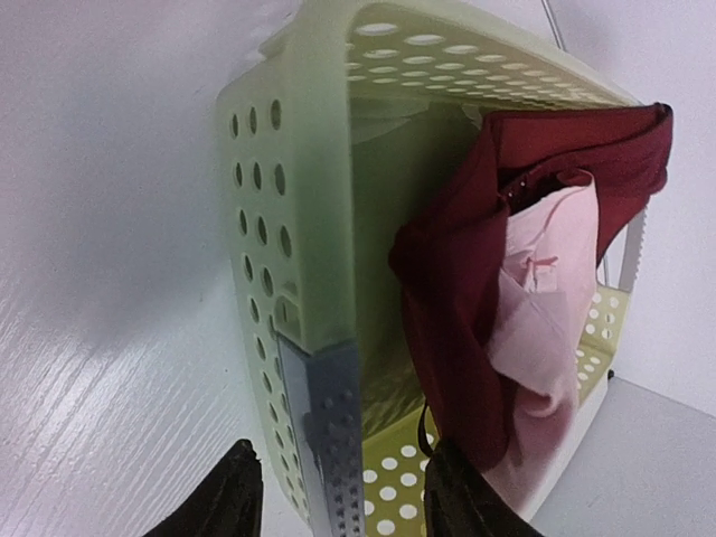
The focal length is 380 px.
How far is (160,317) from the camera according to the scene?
0.414 ft

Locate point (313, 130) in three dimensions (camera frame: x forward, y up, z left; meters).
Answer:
(0.053, 0.019, 0.005)

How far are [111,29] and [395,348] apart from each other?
19.2 centimetres

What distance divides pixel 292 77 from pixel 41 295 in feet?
0.366

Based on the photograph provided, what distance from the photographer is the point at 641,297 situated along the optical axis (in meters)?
0.513

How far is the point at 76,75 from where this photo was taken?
0.090 meters

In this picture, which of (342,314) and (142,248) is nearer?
(342,314)

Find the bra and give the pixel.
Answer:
(470, 303)

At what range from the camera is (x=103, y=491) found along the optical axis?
0.120 m

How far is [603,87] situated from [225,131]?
0.505ft

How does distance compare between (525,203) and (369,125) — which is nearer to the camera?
(369,125)

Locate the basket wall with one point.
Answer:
[270, 224]

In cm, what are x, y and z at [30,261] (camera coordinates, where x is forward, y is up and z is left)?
(9.4, 0.0, 10.3)

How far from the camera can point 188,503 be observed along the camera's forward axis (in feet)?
0.199

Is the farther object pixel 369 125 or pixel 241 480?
pixel 369 125

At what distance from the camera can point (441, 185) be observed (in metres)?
0.194

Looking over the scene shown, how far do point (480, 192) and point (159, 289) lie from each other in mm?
131

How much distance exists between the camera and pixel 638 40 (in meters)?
0.236

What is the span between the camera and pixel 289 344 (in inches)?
2.70
